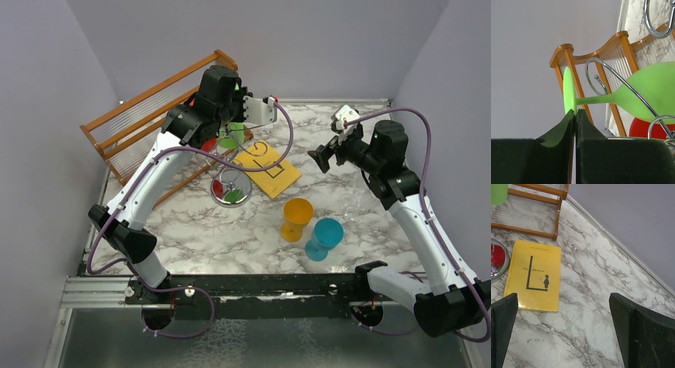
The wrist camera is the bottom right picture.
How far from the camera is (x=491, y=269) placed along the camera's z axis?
399mm

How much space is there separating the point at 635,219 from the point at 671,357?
0.554m

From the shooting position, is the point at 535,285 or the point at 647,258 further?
the point at 647,258

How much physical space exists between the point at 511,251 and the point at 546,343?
0.956 ft

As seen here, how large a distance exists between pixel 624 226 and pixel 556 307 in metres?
0.396

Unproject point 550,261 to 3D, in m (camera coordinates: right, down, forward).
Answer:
(-0.102, -0.046, 0.475)

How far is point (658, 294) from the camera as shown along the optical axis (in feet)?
1.919

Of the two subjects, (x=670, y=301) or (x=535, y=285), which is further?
(x=670, y=301)

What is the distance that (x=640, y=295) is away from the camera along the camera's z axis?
1.821ft

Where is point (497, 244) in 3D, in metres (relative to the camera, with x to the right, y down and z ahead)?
(-0.253, -0.093, 0.433)

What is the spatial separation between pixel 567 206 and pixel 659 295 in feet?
1.634

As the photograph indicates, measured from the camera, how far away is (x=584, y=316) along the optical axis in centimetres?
45.4

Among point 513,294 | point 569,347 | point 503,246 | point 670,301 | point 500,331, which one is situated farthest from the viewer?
point 670,301

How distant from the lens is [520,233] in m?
0.496

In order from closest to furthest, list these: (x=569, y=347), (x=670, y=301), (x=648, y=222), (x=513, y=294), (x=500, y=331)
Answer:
(x=500, y=331) → (x=513, y=294) → (x=569, y=347) → (x=648, y=222) → (x=670, y=301)

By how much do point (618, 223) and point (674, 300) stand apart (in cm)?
35.9

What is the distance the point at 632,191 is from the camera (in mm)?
501

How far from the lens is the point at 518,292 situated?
1.322 ft

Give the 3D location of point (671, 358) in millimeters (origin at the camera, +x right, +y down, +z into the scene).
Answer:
(37, 35, 68)

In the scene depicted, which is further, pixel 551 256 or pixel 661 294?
pixel 661 294

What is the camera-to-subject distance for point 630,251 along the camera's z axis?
24.81 inches

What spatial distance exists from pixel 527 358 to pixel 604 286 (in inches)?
12.17

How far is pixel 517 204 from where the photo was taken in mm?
541
